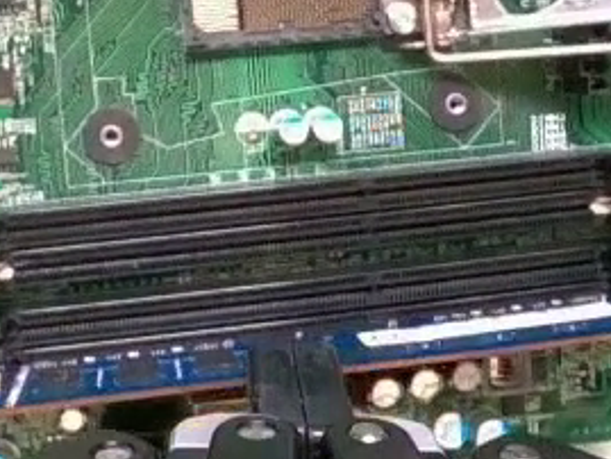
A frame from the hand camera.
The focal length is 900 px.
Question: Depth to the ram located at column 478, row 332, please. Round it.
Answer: 19 cm

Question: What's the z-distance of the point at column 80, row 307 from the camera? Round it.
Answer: 18 cm

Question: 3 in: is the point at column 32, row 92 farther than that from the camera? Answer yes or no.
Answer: yes

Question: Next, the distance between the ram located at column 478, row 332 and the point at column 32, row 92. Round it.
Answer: 10 cm

